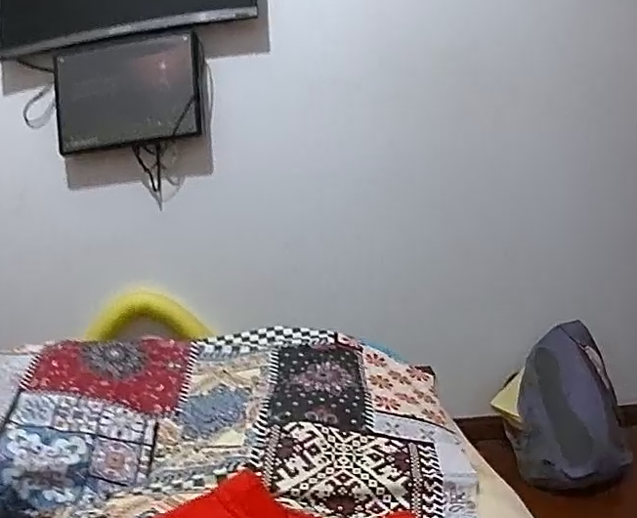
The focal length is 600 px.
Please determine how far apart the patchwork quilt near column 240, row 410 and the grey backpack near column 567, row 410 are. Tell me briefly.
Approximately 1.07 m.
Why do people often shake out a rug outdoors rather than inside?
Shaking it outdoors keeps the loose dust and dirt from settling back inside the home.
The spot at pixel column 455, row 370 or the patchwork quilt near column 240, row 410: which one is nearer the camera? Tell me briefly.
Looks like the patchwork quilt near column 240, row 410.
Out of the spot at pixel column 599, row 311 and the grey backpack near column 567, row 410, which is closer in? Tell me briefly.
Looks like the grey backpack near column 567, row 410.
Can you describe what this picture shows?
It shows a bed with a decorated cover and some cloth on it, facing a plain wall with dark panels and hanging cables, with a bag-like object on the floor to the right.
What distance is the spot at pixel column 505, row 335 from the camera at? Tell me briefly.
Somewhere near 1.75 m.
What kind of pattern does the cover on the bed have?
It has a patchwork pattern of differently decorated squares, including floral and checked designs.
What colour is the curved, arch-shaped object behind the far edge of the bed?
The curved object is yellow.
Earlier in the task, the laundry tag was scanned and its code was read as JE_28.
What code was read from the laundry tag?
The laundry tag's code was JE_28.
